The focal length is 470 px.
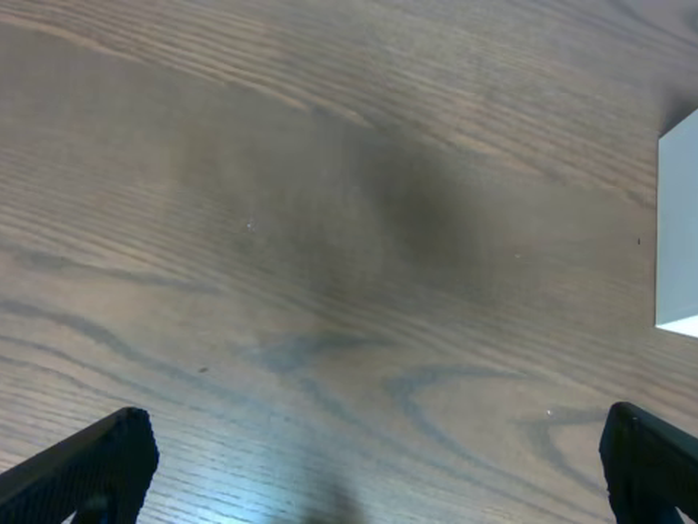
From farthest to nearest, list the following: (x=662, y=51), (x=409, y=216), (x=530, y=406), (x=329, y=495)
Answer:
1. (x=662, y=51)
2. (x=409, y=216)
3. (x=530, y=406)
4. (x=329, y=495)

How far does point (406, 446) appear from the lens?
1.137 feet

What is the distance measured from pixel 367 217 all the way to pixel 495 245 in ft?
0.366

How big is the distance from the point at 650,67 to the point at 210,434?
536mm

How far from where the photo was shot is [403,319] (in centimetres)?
37.4

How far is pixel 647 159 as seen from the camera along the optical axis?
0.435m

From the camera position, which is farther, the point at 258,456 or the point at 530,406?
the point at 530,406

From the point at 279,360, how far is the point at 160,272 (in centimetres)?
11.5

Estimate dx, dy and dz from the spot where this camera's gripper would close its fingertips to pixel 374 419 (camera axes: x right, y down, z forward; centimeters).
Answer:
(1.6, 8.3, 25.5)

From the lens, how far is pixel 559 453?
1.155 feet

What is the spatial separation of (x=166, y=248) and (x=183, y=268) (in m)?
0.022

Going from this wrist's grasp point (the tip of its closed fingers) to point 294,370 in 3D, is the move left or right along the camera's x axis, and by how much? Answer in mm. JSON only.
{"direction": "left", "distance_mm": 44}

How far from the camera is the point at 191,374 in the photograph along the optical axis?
0.350 meters

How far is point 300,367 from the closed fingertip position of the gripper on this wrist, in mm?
269

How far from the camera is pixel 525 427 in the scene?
35.6cm

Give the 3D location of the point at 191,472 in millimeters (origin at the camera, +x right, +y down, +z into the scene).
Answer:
(-110, 147, 332)

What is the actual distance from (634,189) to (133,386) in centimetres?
45.5

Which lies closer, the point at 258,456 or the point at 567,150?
the point at 258,456

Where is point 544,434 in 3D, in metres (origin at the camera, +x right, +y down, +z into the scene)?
(0.151, 0.133, 0.355)

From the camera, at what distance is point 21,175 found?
1.264 feet

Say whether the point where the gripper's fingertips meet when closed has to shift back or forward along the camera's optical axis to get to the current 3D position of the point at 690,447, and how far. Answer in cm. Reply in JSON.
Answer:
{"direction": "back", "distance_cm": 2.5}

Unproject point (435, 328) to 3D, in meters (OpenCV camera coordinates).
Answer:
(0.069, 0.053, 0.374)

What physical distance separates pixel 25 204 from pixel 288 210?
20.5cm

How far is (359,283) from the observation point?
14.97 inches

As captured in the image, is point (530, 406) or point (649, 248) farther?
point (649, 248)

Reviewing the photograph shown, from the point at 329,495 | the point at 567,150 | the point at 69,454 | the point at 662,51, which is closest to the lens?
the point at 69,454

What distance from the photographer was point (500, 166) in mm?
422
